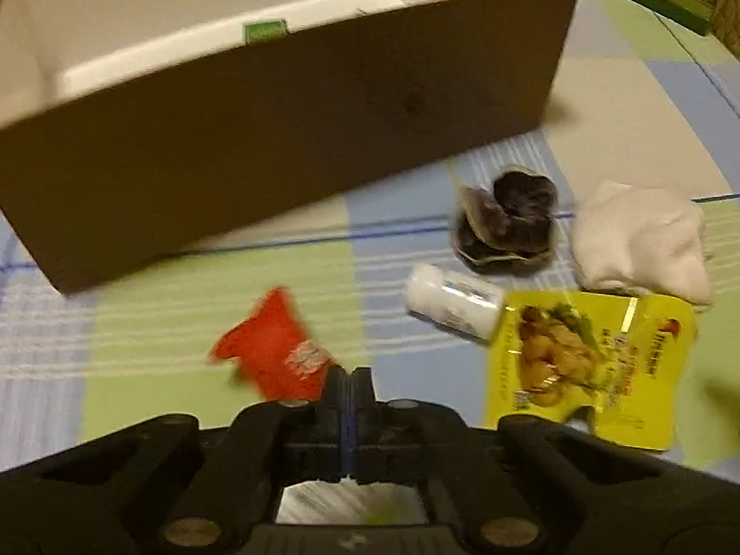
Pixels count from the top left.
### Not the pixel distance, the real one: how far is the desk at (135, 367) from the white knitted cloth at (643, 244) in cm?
approx. 26.9 cm

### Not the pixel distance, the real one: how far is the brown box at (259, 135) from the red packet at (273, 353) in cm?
approx. 10.5 cm

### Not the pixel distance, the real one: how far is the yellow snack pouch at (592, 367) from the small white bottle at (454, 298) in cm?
approx. 7.5 cm

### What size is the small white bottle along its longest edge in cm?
approx. 4.8 cm

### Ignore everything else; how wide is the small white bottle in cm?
approx. 2.9 cm

